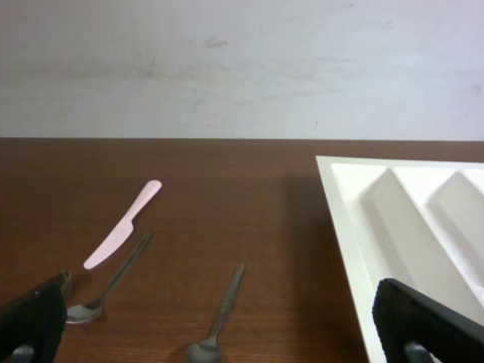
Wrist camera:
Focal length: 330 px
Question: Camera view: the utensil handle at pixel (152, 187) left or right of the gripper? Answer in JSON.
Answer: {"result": "left"}

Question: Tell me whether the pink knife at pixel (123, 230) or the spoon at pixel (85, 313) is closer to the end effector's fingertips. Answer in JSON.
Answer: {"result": "spoon"}

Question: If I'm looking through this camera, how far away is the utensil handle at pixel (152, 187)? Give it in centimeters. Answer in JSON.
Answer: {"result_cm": 45.9}

